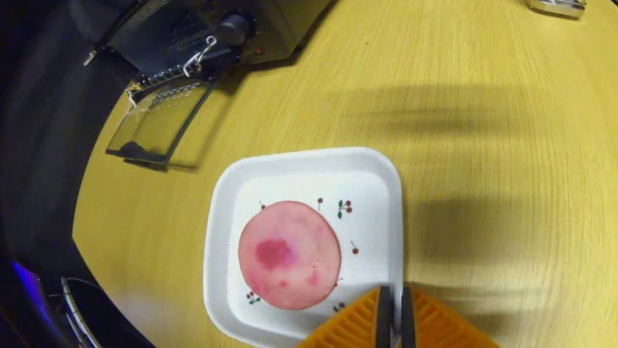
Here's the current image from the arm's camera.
Prompt: Find the food. Give the pixel, then the depth in cm.
Response: x=289, y=255, 18.1 centimeters

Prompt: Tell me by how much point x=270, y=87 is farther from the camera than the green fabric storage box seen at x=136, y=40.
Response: I can't answer that: there isn't a green fabric storage box in the photo.

Prompt: What's the depth to the wooden desk seen at x=507, y=121?
Response: 15.4 centimeters

Prompt: Where in the image can you see the white square plate?
Response: x=366, y=173

